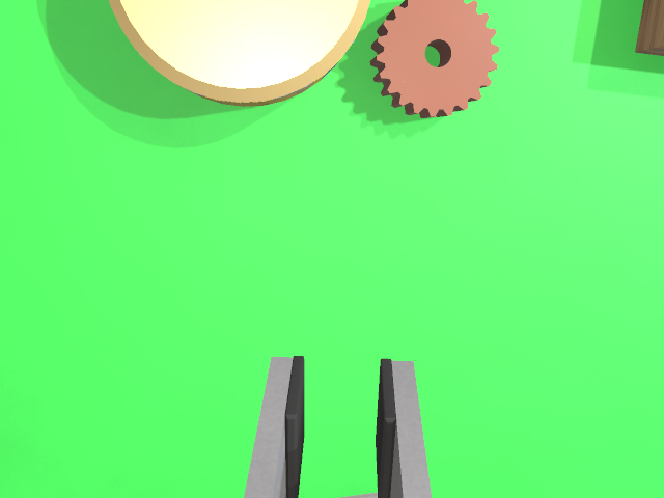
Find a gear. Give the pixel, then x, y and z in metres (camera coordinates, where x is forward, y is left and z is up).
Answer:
(454, 50), at (0.229, -0.043, 0.069)

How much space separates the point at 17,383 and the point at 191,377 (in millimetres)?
66

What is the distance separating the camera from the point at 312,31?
20.6cm

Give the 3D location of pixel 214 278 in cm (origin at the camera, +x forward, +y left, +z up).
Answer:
(25.2, 4.5, -1.1)

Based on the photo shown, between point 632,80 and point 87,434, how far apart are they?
25.3 cm

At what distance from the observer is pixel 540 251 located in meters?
0.261

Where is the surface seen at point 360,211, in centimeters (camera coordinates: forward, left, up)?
(25.2, -1.1, 1.5)

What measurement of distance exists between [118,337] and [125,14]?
120mm

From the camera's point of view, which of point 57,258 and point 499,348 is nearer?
point 57,258

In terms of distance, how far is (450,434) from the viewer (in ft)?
0.887

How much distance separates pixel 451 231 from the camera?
0.256 m

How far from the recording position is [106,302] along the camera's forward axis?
0.820ft

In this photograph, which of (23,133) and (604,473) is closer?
(23,133)

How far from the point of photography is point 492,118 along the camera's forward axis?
0.250m

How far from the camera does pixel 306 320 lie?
0.257 metres

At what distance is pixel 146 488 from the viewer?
26.4 centimetres

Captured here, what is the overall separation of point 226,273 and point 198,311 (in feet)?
0.061

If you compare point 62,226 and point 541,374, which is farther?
point 541,374
